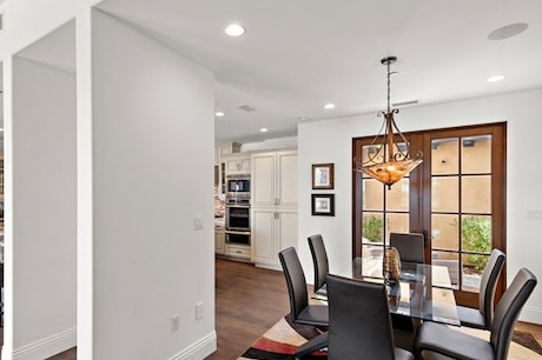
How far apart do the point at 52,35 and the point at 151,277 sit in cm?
181

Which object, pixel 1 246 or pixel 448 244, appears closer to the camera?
pixel 1 246

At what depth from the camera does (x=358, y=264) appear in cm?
339

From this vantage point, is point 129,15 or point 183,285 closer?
point 129,15

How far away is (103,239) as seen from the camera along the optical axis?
1836 millimetres

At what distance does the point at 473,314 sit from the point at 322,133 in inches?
124

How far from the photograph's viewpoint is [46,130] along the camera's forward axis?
98.7 inches

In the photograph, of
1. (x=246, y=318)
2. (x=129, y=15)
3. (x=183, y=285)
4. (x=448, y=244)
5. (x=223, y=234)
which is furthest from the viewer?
(x=223, y=234)

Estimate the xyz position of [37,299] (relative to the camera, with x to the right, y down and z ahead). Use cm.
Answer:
(-192, 98, 234)

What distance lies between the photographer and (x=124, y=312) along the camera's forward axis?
195cm

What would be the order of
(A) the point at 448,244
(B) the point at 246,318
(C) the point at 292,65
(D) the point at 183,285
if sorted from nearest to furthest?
1. (D) the point at 183,285
2. (C) the point at 292,65
3. (B) the point at 246,318
4. (A) the point at 448,244

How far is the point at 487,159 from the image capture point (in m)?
4.27

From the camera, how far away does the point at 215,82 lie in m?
3.30

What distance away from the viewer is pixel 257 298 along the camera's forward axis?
14.3 ft

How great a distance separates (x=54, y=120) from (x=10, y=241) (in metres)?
1.06

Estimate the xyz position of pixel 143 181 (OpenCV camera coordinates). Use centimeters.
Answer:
(-91, 1, 216)

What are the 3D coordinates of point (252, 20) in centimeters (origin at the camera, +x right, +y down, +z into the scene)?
(-14, -104, 219)

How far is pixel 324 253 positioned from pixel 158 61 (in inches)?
92.9

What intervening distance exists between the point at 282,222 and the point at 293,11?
173 inches

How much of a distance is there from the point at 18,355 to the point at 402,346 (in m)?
2.98

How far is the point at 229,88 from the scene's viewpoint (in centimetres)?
354

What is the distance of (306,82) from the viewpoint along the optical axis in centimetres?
346
